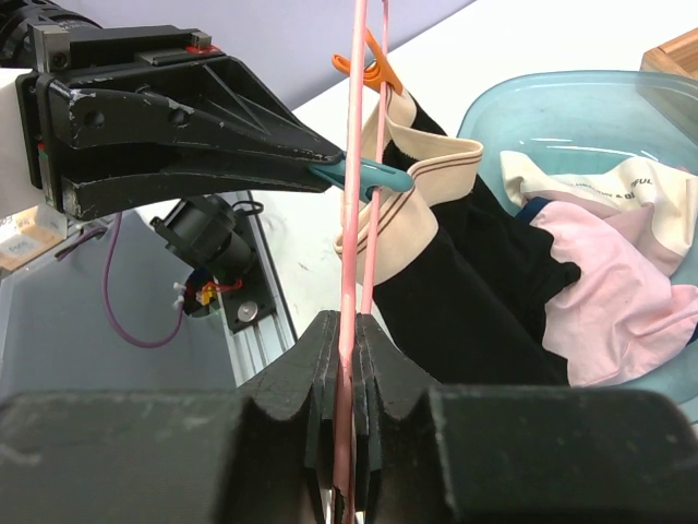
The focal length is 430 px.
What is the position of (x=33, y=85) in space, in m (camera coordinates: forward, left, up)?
(0.158, 0.117, 0.065)

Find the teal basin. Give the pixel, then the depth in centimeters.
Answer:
[567, 98], 47.5 centimeters

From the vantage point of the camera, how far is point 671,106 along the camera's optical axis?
0.430 meters

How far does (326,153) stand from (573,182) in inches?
14.19

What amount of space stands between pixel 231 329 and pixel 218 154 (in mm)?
390

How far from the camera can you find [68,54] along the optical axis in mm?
159

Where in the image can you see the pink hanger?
(354, 143)

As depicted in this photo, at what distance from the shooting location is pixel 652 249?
0.395 metres

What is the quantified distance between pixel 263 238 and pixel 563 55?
495 mm

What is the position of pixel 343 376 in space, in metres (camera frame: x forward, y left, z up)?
(0.103, 0.001, -0.028)

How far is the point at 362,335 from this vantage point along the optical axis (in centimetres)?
11.2

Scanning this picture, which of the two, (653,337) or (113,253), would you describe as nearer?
(653,337)

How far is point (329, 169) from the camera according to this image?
21.8 cm

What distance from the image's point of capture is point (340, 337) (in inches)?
4.50

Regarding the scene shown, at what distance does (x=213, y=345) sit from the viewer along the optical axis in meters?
0.567

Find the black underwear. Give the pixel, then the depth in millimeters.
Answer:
[469,296], 256 millimeters

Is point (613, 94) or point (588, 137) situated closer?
point (613, 94)

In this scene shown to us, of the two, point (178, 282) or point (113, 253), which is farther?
point (113, 253)

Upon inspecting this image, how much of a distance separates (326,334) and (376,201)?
0.114 metres

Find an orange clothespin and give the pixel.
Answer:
(374, 69)

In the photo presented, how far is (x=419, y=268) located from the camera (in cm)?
23.4
